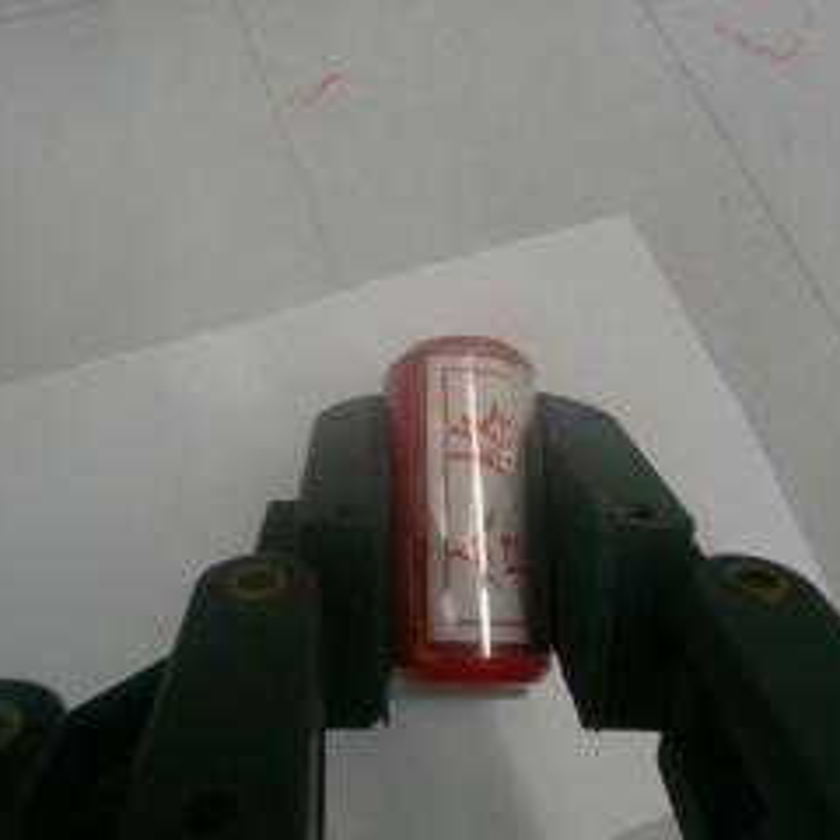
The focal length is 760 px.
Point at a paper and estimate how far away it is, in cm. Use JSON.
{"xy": [96, 477], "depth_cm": 13.3}
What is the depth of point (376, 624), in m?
0.08
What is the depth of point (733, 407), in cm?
14.3
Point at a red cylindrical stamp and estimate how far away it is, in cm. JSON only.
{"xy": [467, 617], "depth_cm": 8.7}
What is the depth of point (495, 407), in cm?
9.8
